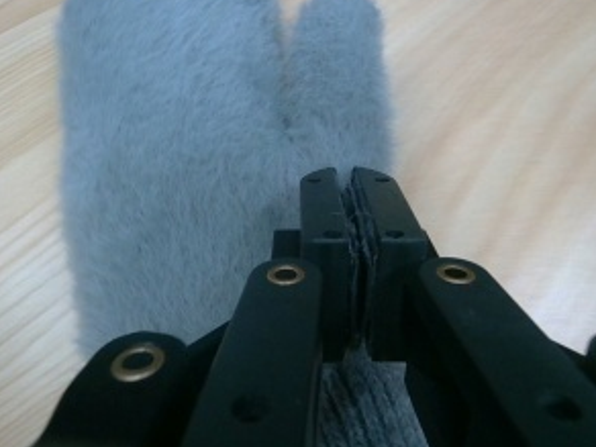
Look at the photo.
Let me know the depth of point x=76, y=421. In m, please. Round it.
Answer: 0.05 m.
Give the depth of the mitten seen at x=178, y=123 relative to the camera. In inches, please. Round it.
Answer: 6 in.
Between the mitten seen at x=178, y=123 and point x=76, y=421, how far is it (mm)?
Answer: 114 mm.
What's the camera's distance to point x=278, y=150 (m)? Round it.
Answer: 0.14 m.
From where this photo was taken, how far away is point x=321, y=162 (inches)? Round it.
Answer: 5 in.
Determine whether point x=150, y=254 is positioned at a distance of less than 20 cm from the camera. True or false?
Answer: True.
